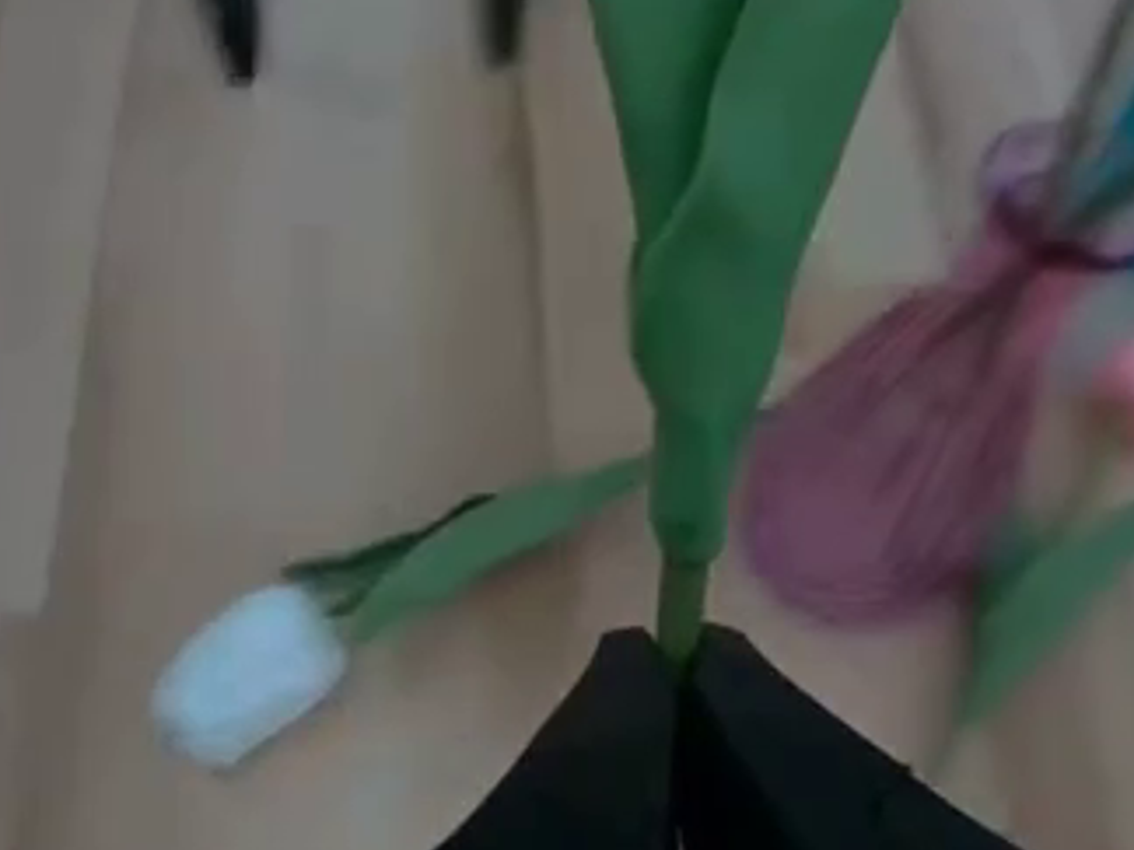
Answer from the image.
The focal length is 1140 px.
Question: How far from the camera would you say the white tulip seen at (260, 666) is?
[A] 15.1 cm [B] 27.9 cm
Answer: [B]

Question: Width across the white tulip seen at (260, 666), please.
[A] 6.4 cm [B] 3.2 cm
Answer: [B]

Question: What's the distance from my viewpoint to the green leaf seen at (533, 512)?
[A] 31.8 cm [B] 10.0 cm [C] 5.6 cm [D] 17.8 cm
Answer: [A]

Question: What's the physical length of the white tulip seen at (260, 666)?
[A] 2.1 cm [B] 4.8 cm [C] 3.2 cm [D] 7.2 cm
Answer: [B]

